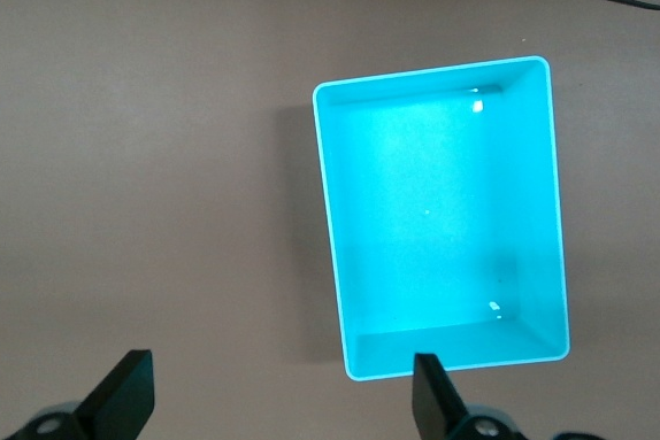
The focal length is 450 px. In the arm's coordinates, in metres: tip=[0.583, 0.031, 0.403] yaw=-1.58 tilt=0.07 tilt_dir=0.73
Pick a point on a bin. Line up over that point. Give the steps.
Bin: at (332, 223)
Going straight down, the gripper lands at: (321, 228)
Gap right in the image ≈ 0.016 m
Gap up in the image ≈ 0.016 m
Image right, in the arm's axes = (cos(yaw), sin(yaw)) = (cos(-1.58), sin(-1.58)) = (-0.009, -1.000)
Image up, in the arm's axes = (-sin(yaw), cos(yaw)) = (1.000, -0.009)
Move = gap right × image right + gap up × image up = 0.016 × (-0.009, -1.000) + 0.016 × (1.000, -0.009) = (0.016, -0.016) m
Target = tip + move = (0.583, 0.031) + (0.016, -0.016) = (0.599, 0.015) m
Length of the move = √(0.016² + (-0.016)²) = 0.023 m
Lined up before moving (within 0.02 m)? 0.023 ≥ 0.02, so no
